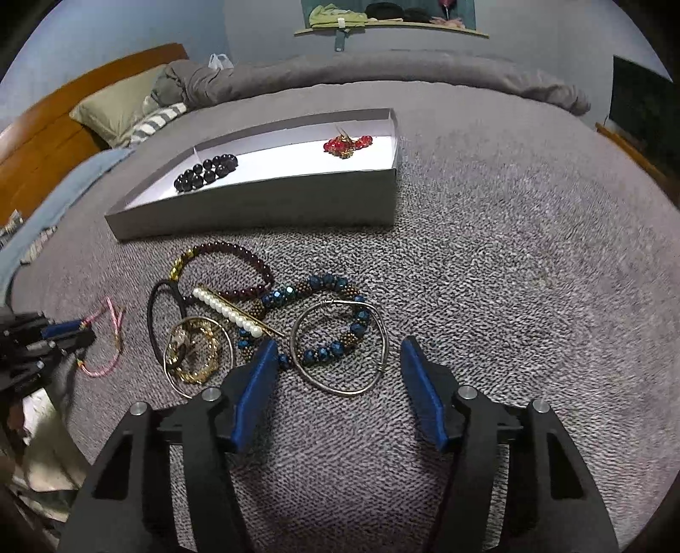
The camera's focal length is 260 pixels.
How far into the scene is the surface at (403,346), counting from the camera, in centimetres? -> 10.7 centimetres
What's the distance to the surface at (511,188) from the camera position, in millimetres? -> 165 millimetres
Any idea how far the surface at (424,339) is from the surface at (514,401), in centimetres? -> 5.5 centimetres
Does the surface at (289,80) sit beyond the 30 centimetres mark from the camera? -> Yes
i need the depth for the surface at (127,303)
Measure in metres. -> 0.156 metres
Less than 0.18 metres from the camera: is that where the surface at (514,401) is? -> Yes
